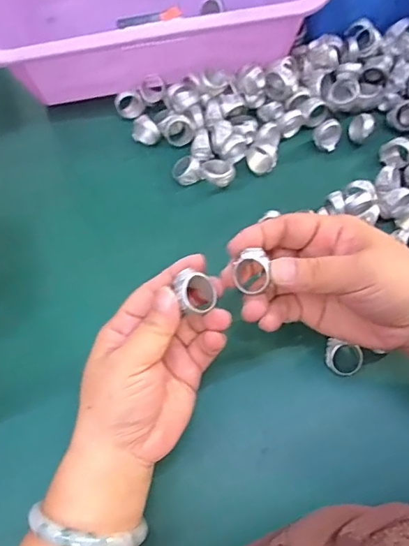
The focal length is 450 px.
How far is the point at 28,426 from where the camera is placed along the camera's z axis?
13.28 inches

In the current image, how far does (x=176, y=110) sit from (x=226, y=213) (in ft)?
0.355

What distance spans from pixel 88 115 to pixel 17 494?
1.125ft

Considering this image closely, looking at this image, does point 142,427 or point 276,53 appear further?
point 276,53

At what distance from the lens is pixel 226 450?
306 millimetres

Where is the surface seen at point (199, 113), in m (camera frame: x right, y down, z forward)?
(-0.004, -0.139, 0.418)

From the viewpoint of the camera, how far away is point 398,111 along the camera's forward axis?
42.5 cm

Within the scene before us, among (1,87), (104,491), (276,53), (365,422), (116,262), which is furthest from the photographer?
(1,87)

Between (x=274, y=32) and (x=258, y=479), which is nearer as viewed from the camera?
(x=258, y=479)

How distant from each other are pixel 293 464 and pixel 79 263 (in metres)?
0.239

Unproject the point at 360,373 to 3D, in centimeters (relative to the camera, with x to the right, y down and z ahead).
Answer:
(11.6, 7.5, 32.6)

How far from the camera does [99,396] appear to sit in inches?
9.67

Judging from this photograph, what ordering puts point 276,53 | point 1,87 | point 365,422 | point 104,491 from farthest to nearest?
point 1,87
point 276,53
point 365,422
point 104,491

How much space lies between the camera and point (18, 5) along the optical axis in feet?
1.647

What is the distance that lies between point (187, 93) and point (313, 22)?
0.148 meters

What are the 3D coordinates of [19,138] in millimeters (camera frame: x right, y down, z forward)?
(-177, -126, 449)

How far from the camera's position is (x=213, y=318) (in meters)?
0.266

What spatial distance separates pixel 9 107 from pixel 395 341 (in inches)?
16.56

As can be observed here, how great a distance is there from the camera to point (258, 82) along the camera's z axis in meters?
0.415

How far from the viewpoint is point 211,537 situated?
27.9 cm

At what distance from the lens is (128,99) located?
439 millimetres

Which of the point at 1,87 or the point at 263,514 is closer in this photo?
the point at 263,514

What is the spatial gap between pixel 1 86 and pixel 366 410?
0.469m
